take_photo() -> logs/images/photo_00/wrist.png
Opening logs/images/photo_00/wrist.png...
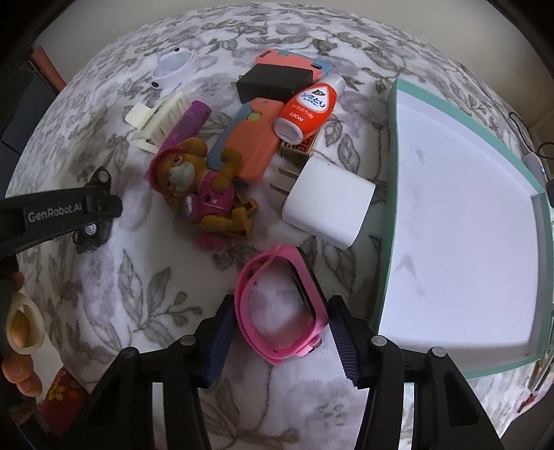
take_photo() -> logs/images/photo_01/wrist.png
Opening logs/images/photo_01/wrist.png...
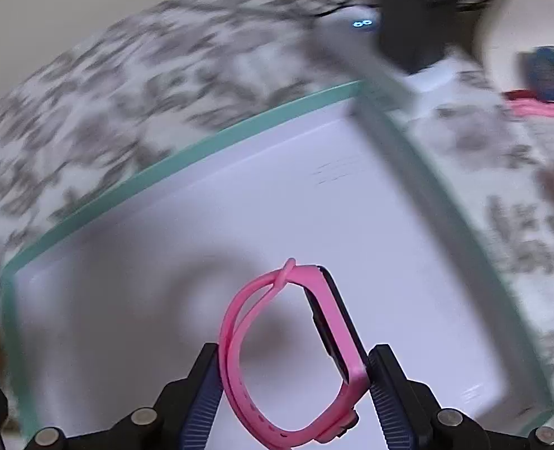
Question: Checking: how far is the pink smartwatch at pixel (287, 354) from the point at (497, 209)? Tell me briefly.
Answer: Around 16 centimeters, point to point.

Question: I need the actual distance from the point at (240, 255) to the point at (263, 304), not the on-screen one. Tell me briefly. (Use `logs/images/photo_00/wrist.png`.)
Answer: roughly 3 centimeters

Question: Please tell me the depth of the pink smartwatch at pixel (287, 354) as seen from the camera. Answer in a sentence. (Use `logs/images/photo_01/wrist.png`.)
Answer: That's 18 centimeters.

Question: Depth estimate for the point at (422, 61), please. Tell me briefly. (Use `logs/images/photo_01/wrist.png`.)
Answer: Around 20 centimeters.

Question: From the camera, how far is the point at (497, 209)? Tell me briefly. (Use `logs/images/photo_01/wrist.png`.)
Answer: Around 19 centimeters.

